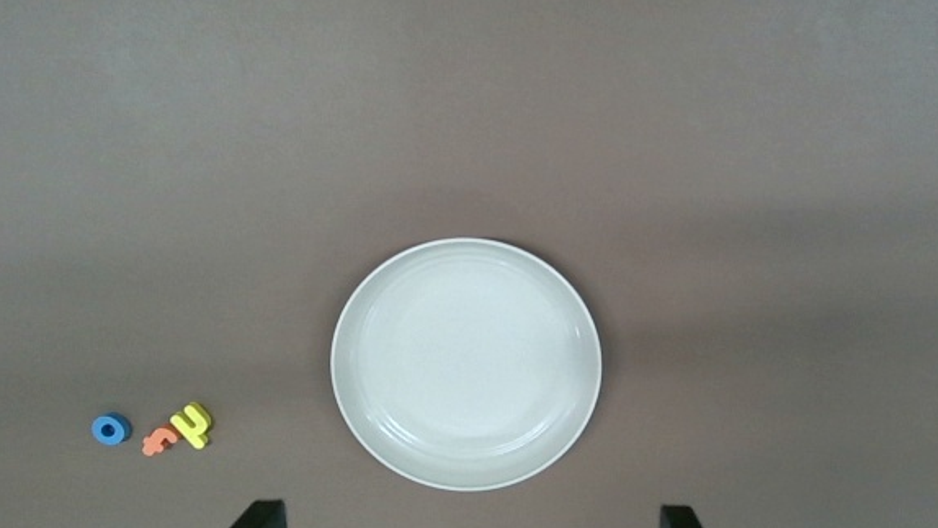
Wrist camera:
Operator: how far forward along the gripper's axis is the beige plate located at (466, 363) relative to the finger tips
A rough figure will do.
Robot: 32 cm.
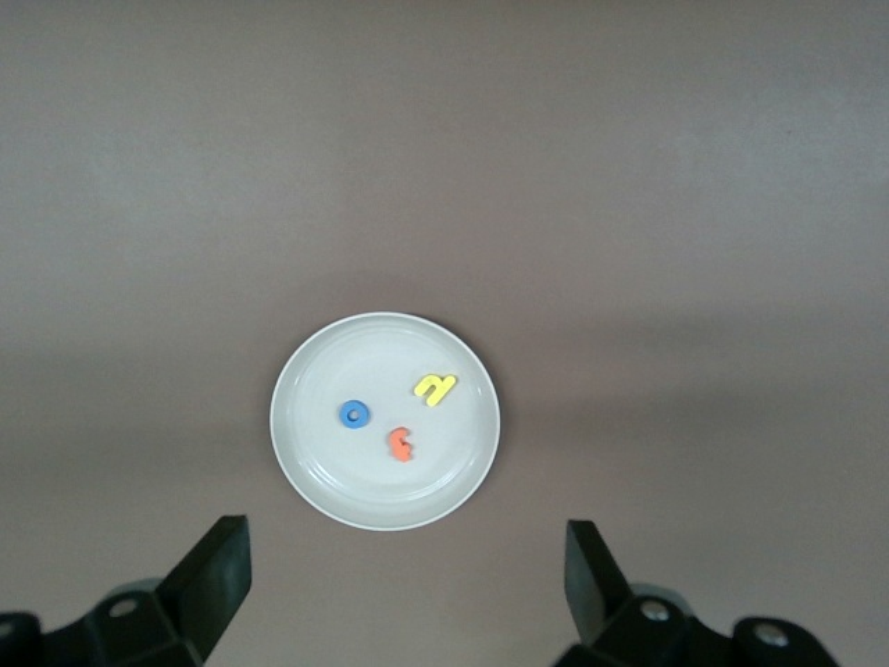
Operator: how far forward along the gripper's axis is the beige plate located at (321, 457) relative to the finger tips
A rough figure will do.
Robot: 32 cm.
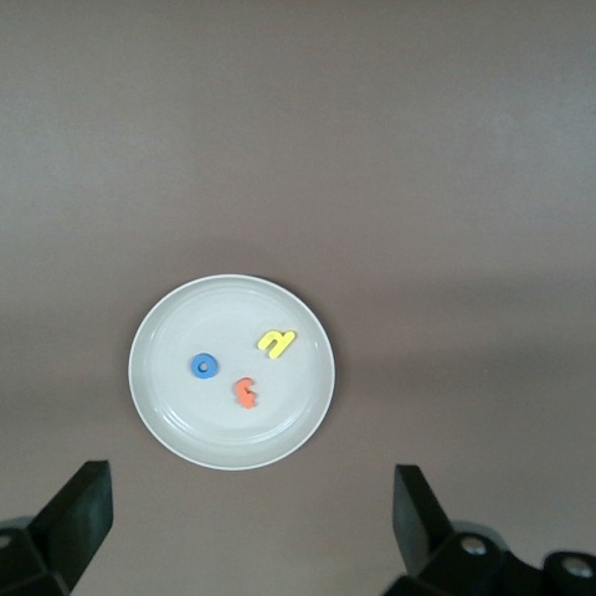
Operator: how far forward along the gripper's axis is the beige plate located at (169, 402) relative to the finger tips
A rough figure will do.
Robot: 32 cm.
